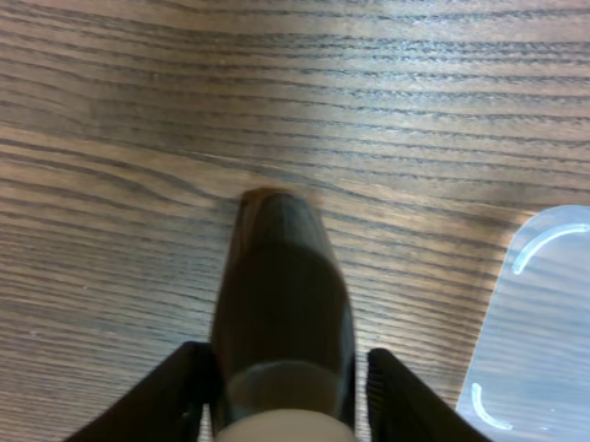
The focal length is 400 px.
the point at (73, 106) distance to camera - 0.13 m
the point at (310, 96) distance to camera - 0.13 m
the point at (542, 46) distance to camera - 0.13 m
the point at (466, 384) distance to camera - 0.18 m
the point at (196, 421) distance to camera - 0.09 m
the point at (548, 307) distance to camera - 0.16 m
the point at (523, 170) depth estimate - 0.14 m
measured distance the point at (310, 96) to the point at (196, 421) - 0.10 m
